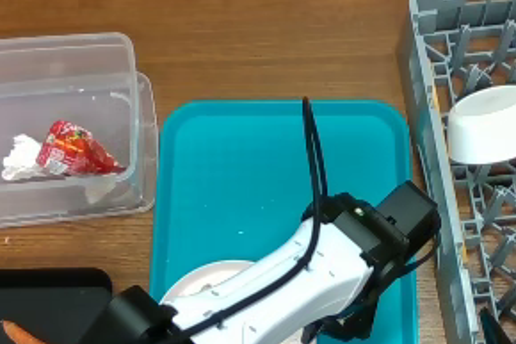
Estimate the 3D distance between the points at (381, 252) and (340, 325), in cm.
19.8
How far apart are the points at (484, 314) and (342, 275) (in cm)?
20.9
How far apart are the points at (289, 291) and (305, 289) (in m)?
0.014
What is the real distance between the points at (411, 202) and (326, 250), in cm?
14.8
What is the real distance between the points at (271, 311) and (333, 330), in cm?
27.6
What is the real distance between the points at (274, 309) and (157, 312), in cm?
8.2
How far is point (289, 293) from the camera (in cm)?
53.9
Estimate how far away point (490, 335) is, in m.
0.737
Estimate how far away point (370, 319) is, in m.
0.799
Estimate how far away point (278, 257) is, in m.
0.561
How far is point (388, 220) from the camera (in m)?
0.698
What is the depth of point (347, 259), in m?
0.588
